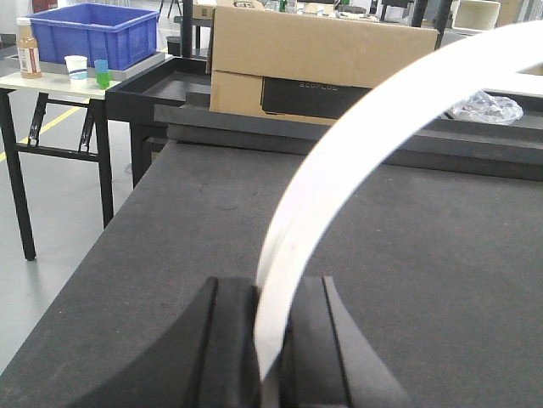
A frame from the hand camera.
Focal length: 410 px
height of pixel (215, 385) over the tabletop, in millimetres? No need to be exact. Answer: 310 millimeters
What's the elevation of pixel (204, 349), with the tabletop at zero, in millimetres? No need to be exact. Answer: 309 millimeters
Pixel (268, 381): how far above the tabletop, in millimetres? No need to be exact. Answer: 299 millimeters
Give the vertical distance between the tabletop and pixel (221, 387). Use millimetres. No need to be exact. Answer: 310 millimeters
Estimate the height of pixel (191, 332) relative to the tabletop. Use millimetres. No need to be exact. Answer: 308 millimeters
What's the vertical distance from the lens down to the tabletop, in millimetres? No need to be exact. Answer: 373 millimeters
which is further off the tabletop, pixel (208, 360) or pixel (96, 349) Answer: pixel (208, 360)
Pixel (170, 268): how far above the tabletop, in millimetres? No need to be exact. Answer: 0 millimeters
